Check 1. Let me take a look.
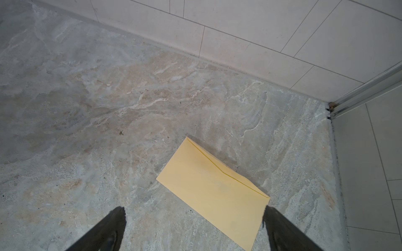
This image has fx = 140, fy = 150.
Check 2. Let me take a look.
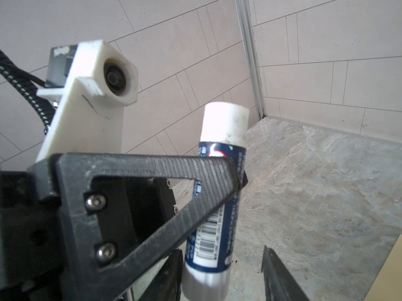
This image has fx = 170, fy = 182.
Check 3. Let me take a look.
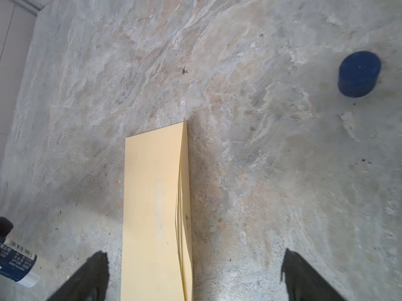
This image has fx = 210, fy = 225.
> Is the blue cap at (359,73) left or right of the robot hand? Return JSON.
{"estimate": "right"}
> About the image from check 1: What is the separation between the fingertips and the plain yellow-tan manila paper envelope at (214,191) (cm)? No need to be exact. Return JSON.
{"estimate_cm": 21}
